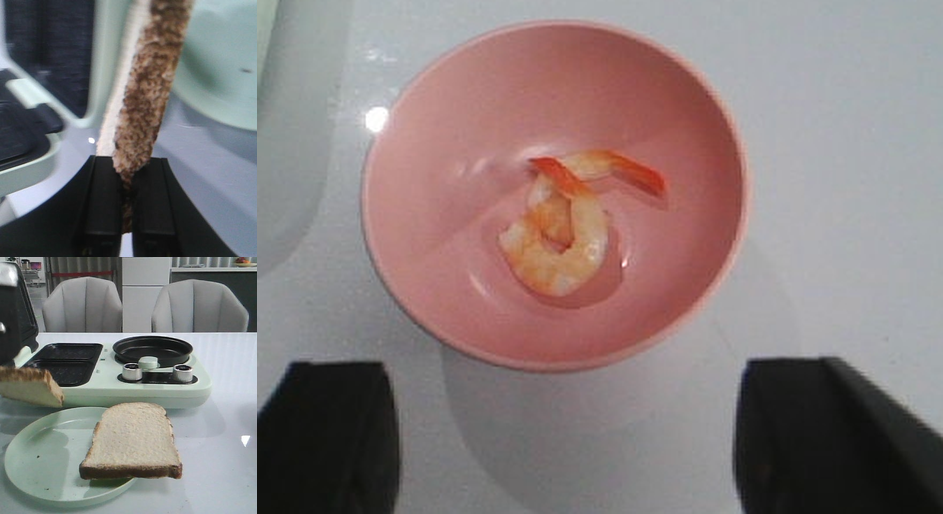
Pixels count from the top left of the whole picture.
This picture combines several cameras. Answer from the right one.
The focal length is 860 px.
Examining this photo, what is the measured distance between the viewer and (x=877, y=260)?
1.158ft

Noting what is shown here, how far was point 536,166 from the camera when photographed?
340 millimetres

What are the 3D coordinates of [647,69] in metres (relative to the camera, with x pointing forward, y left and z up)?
(0.323, -0.018, 0.071)

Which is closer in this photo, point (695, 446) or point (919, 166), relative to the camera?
point (695, 446)

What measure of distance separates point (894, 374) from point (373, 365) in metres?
0.27

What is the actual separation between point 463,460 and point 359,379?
0.765 feet

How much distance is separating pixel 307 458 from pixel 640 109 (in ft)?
0.87

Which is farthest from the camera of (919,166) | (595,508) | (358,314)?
(919,166)

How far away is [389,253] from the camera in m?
0.29

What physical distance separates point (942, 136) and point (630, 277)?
5.91 inches

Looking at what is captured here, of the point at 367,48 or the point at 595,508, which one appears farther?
the point at 367,48

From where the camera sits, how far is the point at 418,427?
328mm

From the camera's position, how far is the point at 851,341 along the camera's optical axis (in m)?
0.34

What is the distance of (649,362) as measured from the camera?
13.30 inches

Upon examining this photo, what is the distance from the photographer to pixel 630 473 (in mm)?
323

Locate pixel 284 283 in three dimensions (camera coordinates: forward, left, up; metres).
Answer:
(0.349, 0.129, -0.011)

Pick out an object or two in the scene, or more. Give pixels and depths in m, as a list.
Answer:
- shrimp (561, 232): 0.335 m

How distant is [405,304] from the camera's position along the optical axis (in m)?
0.28
